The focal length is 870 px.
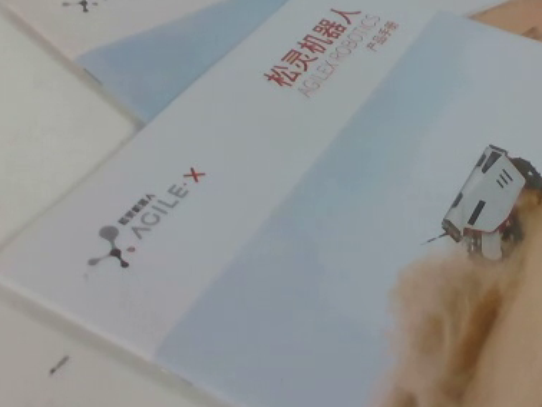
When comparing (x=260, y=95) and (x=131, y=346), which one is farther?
(x=260, y=95)

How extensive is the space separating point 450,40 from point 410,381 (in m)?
0.162

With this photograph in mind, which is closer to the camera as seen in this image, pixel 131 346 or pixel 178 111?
pixel 131 346

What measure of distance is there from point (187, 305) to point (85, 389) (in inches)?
1.42

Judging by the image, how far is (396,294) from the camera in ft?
0.857

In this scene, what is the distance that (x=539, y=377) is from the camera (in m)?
0.242

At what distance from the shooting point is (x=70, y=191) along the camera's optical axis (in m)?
0.293

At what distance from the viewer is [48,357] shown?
25.7 centimetres

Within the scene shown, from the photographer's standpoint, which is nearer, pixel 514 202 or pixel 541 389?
pixel 541 389

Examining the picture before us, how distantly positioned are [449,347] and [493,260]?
0.036 metres

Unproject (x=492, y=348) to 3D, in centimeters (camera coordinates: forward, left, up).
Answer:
(25.0, -6.3, -4.2)

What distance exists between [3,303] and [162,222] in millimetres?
52

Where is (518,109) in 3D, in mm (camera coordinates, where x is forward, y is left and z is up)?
(317, -91, 35)

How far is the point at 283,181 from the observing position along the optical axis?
0.965 feet

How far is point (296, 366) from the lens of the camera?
0.248 meters

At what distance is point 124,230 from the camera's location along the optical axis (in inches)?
11.01

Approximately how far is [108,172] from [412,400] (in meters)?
0.127

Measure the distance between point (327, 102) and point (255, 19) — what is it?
0.063 m

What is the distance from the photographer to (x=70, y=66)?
338 mm

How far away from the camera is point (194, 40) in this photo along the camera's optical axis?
0.351 m

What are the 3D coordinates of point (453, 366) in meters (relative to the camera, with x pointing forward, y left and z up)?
(0.244, -0.051, -0.045)
